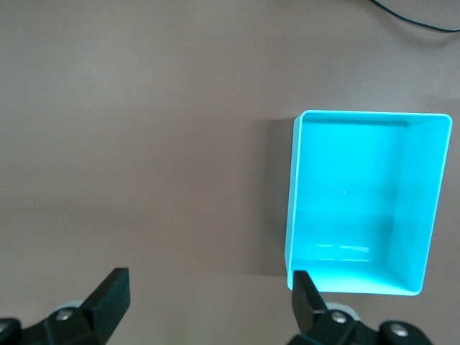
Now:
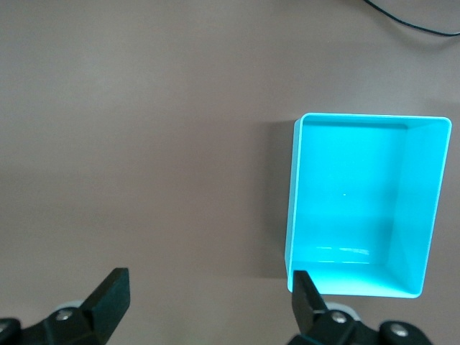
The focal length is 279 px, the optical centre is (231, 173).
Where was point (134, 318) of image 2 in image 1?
[134, 316]
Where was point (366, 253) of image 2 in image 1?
[366, 251]
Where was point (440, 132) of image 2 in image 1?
[440, 129]
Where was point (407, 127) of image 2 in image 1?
[408, 124]
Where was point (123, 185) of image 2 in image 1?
[122, 183]
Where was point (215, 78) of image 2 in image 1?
[214, 75]
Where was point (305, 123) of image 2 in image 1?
[305, 120]
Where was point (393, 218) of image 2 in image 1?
[393, 216]
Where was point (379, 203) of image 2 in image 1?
[379, 201]
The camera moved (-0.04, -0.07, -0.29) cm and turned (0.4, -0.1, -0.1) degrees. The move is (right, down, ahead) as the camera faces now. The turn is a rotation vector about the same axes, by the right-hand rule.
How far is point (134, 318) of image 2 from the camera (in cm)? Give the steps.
Match in image 1: (134, 316)
Lens distortion: small
Corrected for the turn = (134, 316) rotated by (-0.4, 0.1, 0.1) degrees = (134, 318)
Parallax in x = 134 − 134 = 0 px, too small to triangulate
Estimated depth ≈ 63.8 cm
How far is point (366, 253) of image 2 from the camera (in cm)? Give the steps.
Match in image 1: (366, 251)
Lens distortion: small
Corrected for the turn = (366, 251) rotated by (-0.4, 0.1, 0.1) degrees = (367, 253)
Parallax in x = 367 − 366 = 1 px, too small to triangulate
Estimated depth ≈ 59.3 cm
